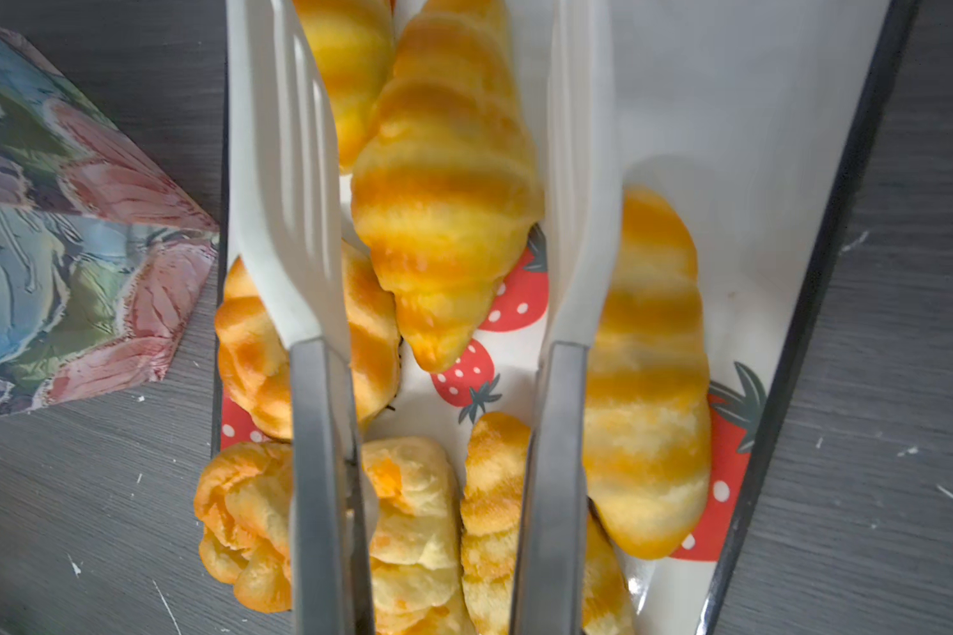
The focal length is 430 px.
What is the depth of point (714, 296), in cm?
16.5
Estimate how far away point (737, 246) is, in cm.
16.0
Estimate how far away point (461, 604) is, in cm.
19.2
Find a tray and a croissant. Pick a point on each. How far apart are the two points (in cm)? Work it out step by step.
Tray: at (757, 74), depth: about 15.0 cm
Croissant: at (445, 204), depth: about 15.1 cm
Offset in the image plane: about 11.7 cm
Depth offset = 15.1 - 15.0 = 0.1 cm
Straight-line distance = sqrt(offset in the image plane^2 + depth offset^2) = sqrt(11.7^2 + 0.1^2) = 11.7 cm
